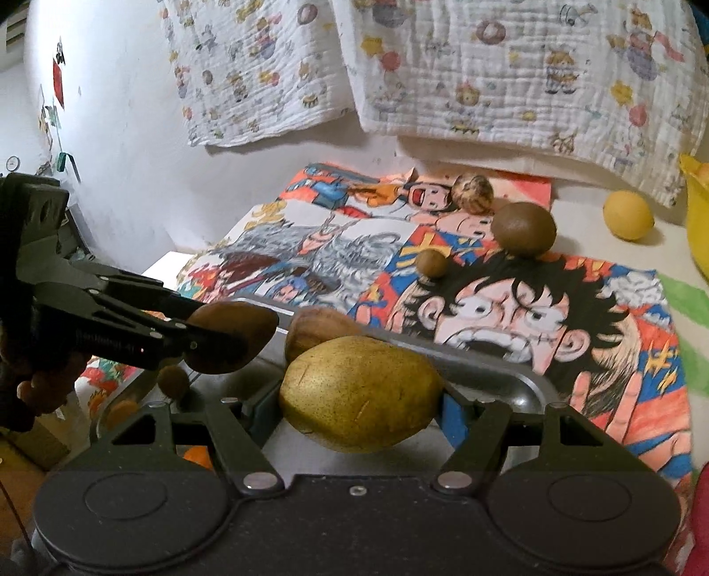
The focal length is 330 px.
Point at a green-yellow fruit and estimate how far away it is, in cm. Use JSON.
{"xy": [353, 392], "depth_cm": 11.3}
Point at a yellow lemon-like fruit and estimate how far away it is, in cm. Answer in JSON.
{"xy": [629, 219], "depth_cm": 25.4}
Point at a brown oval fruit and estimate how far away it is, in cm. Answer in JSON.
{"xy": [523, 228], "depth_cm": 26.5}
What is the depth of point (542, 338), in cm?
20.9
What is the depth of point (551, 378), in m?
0.18
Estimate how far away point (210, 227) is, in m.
0.93
